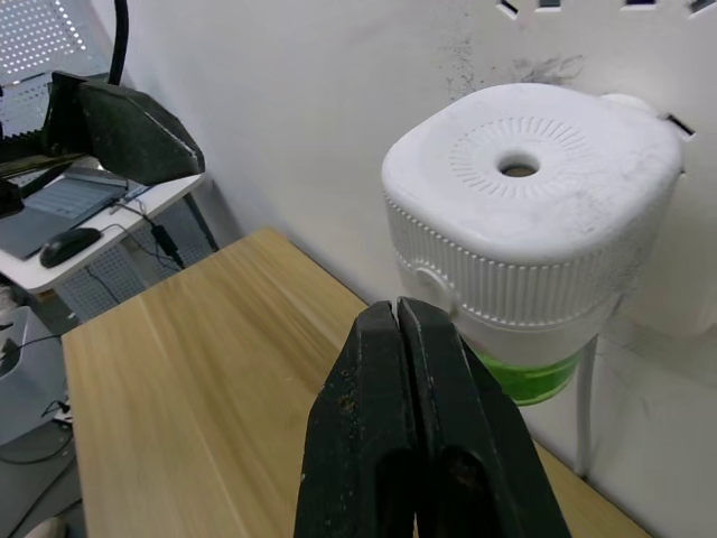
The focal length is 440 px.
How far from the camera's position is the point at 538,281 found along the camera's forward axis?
8.9 centimetres

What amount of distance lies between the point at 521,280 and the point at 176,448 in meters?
0.35

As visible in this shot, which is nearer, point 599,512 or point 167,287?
point 599,512

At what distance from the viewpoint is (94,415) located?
0.40m

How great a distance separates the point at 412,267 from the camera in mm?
113

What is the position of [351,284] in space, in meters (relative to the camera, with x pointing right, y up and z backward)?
(-0.009, -0.014, -0.534)

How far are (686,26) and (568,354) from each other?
0.09m

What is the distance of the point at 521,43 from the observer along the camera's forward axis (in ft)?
0.51

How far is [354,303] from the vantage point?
1.508 ft

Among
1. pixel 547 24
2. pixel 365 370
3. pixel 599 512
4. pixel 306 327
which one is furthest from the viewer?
pixel 306 327

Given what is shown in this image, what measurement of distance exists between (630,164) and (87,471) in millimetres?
425

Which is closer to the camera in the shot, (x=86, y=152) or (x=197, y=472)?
(x=86, y=152)

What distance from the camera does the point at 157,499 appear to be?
319 mm

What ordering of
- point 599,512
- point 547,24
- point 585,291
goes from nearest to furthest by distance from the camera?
1. point 585,291
2. point 547,24
3. point 599,512

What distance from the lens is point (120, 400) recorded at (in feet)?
1.34

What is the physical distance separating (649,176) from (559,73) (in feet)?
0.27

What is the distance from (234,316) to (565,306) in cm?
42.1

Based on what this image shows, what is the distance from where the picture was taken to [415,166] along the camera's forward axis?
10.6 centimetres

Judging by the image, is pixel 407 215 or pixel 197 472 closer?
pixel 407 215

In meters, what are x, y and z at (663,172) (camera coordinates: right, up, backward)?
(0.062, 0.021, -0.088)

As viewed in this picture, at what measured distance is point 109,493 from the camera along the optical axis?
33.2cm

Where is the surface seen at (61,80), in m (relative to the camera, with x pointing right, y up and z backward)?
(-0.098, 0.063, -0.140)

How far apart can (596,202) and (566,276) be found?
0.02 m
